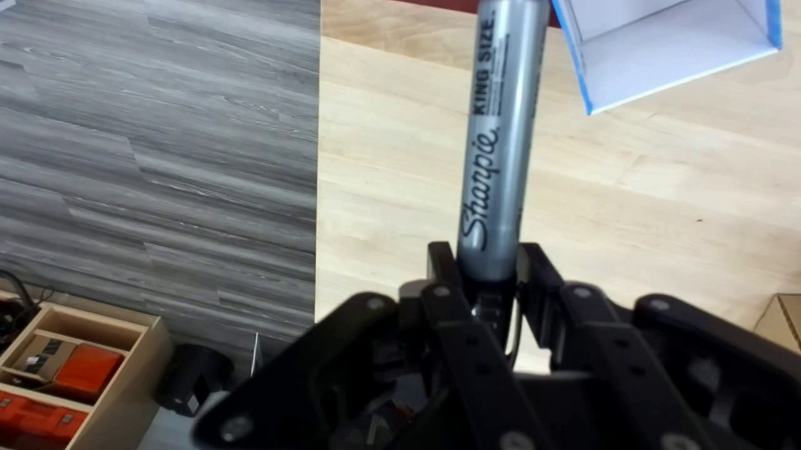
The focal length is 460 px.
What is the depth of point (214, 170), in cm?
185.6
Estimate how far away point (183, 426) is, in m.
3.473
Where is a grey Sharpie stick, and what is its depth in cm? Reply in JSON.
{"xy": [513, 19], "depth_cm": 12.6}
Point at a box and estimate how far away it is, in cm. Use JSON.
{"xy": [649, 44], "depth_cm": 28.4}
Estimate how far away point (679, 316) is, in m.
0.115
